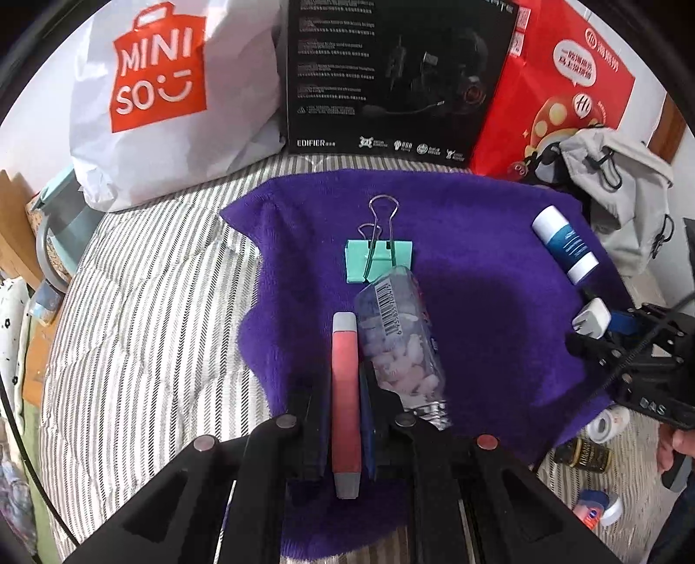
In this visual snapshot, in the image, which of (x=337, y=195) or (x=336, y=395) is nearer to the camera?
(x=336, y=395)

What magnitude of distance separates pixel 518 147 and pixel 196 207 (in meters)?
0.346

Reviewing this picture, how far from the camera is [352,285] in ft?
0.545

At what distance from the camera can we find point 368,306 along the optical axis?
0.133 m

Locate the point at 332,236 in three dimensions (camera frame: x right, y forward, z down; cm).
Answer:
(-0.7, 18.1, -4.5)

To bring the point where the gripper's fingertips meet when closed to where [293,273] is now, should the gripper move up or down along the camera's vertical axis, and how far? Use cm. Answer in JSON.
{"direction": "up", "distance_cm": 5.0}

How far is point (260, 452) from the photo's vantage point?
0.063 meters

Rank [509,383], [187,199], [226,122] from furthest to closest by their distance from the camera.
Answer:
1. [187,199]
2. [226,122]
3. [509,383]

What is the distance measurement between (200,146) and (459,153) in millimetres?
270

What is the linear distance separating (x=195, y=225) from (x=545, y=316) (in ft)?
0.978

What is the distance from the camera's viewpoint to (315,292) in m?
0.159

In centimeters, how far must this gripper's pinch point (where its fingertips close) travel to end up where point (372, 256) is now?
7.1

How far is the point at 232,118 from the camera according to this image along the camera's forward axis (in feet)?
0.559

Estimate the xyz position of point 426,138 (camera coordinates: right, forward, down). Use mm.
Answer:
(89, 238, -175)

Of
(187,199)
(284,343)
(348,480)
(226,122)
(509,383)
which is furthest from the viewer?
(187,199)

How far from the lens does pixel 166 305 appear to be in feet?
0.519

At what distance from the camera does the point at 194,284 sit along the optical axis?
0.551ft

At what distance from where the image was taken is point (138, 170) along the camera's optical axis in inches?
6.34

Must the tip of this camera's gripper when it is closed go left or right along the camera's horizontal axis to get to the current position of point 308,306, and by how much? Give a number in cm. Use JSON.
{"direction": "left", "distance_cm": 2.0}

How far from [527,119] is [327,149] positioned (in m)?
0.228

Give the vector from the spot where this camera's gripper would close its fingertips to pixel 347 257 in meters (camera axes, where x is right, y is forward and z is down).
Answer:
(0.003, 0.032, -0.061)

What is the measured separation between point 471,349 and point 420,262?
2.74 inches

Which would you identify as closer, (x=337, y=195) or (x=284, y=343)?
(x=284, y=343)

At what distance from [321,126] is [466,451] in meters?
0.279

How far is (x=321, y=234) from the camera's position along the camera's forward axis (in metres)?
0.179

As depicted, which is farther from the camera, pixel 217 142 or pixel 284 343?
pixel 217 142

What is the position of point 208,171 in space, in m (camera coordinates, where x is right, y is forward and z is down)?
(-0.123, 0.200, -0.119)
